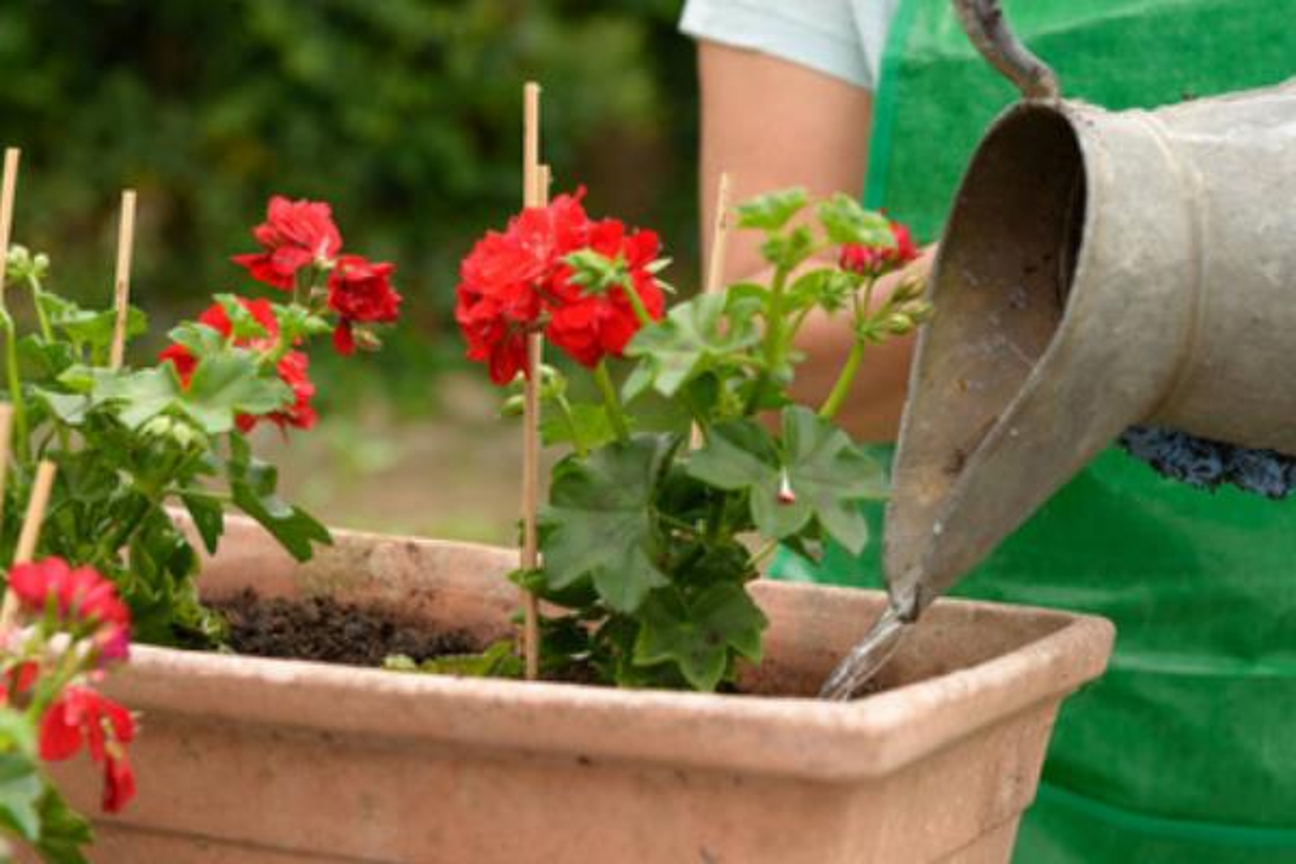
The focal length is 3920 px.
In the real scene, the bamboo support stake at column 534, row 398 and the red flower cluster at column 547, row 288 are separated by 8 centimetres, point to point.
From the lens, the bamboo support stake at column 534, row 398 is about 203 centimetres away.
The Euclidean distance from the point at column 243, row 595 to the point at column 1186, row 392 measures 63 centimetres.
